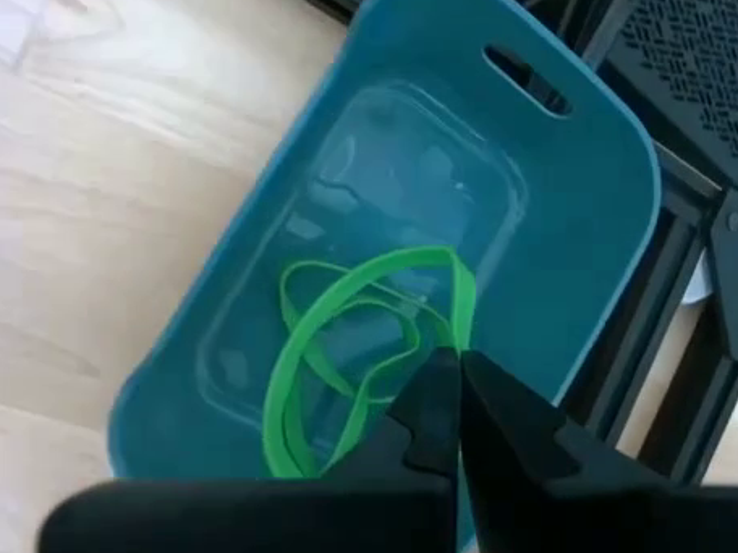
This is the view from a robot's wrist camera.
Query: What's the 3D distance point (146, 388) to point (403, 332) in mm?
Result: About 88mm apart.
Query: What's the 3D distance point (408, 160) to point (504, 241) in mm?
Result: About 48mm apart.
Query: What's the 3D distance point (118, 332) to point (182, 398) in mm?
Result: About 29mm apart.
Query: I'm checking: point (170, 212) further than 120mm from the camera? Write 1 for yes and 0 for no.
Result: 1
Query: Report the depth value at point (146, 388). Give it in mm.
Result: The depth is 141mm.
